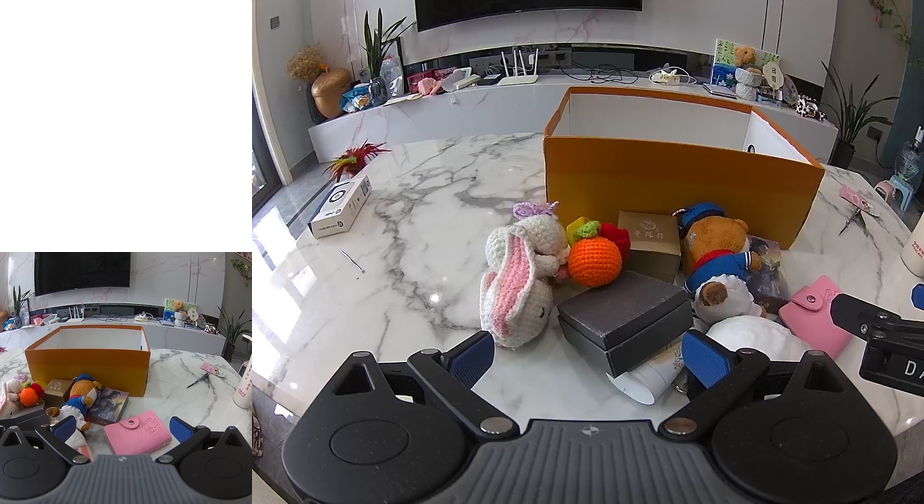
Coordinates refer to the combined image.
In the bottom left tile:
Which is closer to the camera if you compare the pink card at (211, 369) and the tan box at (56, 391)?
The tan box.
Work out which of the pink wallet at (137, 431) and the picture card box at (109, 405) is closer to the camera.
The pink wallet.
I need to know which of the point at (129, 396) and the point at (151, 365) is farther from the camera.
The point at (151, 365).
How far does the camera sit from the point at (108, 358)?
28.8 cm.
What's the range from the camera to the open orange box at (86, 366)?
29.9 cm.
